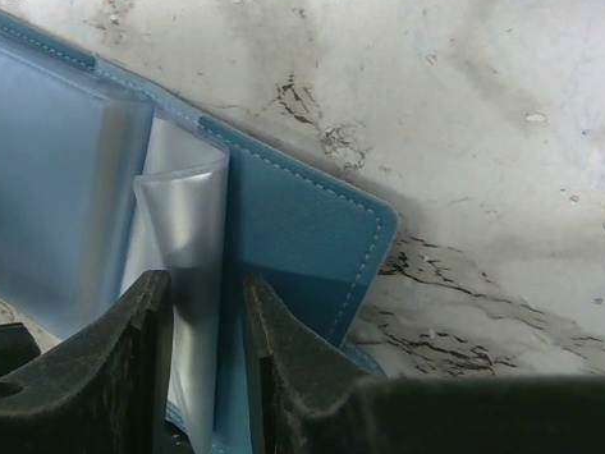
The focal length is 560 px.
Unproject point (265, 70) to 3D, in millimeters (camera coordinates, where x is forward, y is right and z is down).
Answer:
(143, -10, -40)

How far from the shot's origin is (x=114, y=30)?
0.155 meters

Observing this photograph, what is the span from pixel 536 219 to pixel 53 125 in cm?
13.3

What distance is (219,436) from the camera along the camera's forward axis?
0.579ft

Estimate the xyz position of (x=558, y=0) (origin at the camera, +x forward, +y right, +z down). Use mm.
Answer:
(116, 50, -45)

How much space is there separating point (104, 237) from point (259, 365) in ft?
0.319

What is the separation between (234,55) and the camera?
14.5cm

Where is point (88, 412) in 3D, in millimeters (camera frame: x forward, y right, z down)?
(62, -25, 22)

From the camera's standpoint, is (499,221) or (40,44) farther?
(40,44)

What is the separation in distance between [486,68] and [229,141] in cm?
6.4

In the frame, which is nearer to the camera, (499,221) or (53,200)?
(499,221)

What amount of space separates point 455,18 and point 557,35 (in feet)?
0.065

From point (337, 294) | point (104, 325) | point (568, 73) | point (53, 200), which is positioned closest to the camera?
point (104, 325)

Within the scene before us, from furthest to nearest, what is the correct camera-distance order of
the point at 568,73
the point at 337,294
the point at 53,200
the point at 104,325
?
the point at 53,200, the point at 337,294, the point at 568,73, the point at 104,325

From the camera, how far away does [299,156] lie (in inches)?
5.81

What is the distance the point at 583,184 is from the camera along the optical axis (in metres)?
0.126

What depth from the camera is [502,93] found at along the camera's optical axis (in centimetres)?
12.6

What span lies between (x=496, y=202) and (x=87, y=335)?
94mm

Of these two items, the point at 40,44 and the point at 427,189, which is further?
the point at 40,44

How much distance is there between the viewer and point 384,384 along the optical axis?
35 millimetres

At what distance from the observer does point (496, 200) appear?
0.133 metres

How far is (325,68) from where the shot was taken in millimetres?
137

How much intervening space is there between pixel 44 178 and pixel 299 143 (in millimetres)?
84
